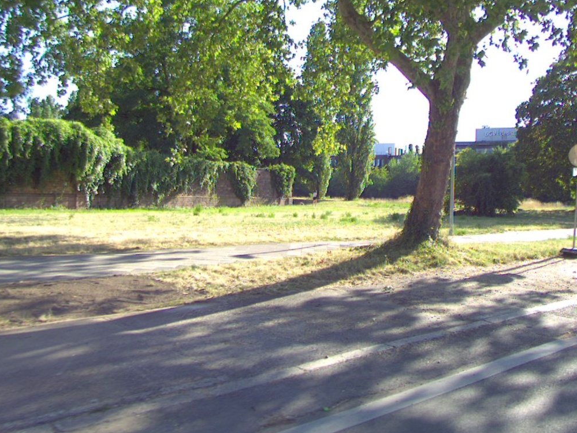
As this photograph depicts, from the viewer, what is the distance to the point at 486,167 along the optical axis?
133 feet

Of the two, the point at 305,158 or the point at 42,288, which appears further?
the point at 305,158

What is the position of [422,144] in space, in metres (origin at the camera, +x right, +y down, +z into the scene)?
(2.95, -1.53, 12.59)

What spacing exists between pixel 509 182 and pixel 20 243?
117 feet

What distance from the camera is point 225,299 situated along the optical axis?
7837 mm

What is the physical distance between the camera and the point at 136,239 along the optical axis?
1400cm

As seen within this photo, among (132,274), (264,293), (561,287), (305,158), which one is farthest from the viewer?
(305,158)

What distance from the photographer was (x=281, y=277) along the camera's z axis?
9497 mm

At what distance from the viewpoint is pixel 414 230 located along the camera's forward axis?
12706 mm

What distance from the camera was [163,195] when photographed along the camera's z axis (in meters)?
39.2

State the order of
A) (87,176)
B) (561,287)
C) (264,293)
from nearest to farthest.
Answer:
(264,293) → (561,287) → (87,176)

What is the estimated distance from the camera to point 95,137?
32.0m

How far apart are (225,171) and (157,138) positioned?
5.69 meters

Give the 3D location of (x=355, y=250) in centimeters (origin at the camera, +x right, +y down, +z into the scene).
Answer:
(142, 69, 1219)

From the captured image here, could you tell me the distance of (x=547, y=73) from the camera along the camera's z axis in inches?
2019

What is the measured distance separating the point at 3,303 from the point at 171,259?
14.1ft

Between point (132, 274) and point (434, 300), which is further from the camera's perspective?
point (132, 274)

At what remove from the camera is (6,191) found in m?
28.7

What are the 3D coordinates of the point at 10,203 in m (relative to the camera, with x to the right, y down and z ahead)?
(-14.09, -0.63, 28.96)

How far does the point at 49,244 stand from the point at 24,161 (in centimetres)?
1882

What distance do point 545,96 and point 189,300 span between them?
170 ft

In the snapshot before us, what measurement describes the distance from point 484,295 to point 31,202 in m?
26.8
